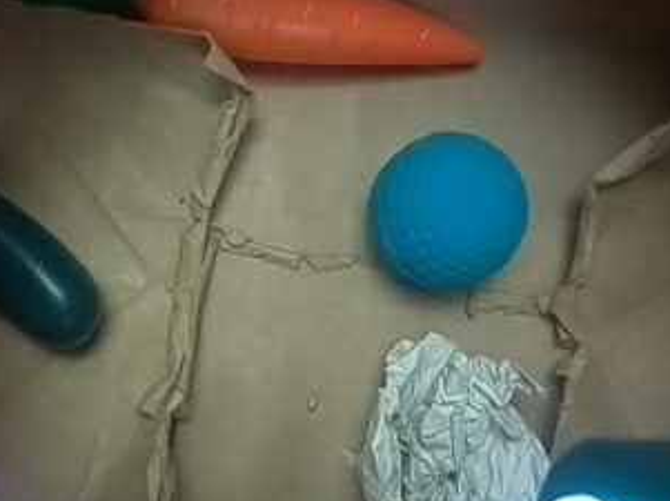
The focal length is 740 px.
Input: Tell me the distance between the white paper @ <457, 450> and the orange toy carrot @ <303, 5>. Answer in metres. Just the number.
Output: 0.118
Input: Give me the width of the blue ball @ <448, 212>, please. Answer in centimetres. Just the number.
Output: 3.9
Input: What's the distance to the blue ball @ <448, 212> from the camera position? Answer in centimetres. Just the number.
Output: 17.4
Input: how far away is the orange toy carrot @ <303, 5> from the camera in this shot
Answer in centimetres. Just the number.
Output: 19.3
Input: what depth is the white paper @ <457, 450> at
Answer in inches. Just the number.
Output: 6.6
